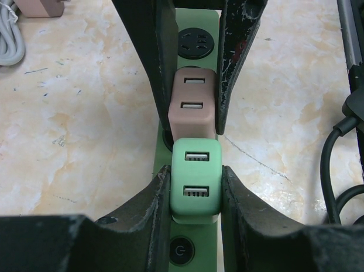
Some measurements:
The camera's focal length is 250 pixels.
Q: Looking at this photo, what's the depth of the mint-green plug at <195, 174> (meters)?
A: The camera is 0.124 m from the mint-green plug at <195, 174>.
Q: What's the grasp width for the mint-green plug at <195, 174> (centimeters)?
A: It measures about 2.5 cm.
